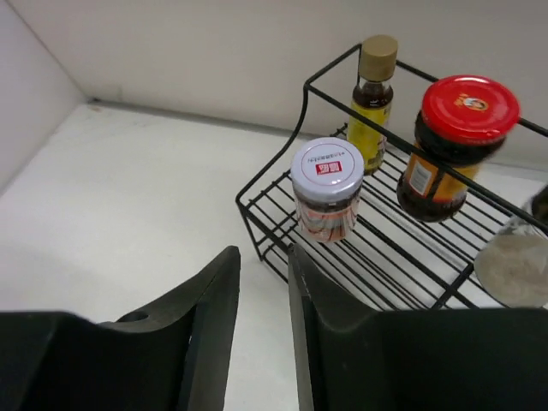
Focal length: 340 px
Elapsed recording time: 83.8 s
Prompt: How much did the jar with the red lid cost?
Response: Can't tell from the photo.

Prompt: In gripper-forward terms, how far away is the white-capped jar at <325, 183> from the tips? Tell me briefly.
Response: The white-capped jar at <325, 183> is 11.0 cm ahead.

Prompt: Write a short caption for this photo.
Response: Gripper near a rack of condiments

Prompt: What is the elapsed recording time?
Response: 83.8 s

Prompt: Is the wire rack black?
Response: Yes, it's black.

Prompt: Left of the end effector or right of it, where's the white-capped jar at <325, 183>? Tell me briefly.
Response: Right, as far as I can tell.

